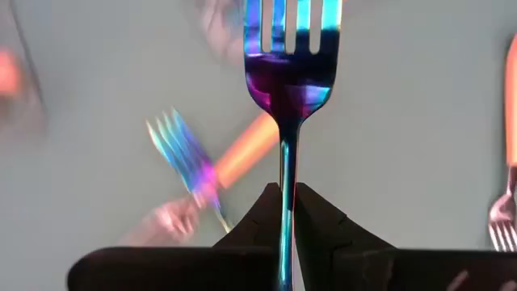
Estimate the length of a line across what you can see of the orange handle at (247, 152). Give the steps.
Physical span ≈ 2.1 cm
Edges: (236, 140), (256, 161)
Span in the image = √((256 - 236)² + (161 - 140)²) = 29 px
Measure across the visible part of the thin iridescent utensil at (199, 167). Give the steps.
Physical span ≈ 2.5 cm
Edges: (183, 179), (210, 160)
Span in the image = √((210 - 183)² + (179 - 160)²) = 33 px
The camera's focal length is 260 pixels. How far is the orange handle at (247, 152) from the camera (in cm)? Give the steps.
Distance = focal length · physical span / span in the image = 260 · 2.1 / 29 = 18.8 cm
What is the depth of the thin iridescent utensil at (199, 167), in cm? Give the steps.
Distance = focal length · physical span / span in the image = 260 · 2.5 / 33 = 19.7 cm
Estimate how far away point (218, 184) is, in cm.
18.8
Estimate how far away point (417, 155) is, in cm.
21.1
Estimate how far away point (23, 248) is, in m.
0.183
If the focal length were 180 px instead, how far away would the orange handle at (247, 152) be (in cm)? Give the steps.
Distance = focal length · physical span / span in the image = 180 · 2.1 / 29 = 13.0 cm
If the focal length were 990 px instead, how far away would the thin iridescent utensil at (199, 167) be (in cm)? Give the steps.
Distance = focal length · physical span / span in the image = 990 · 2.5 / 33 = 75.0 cm
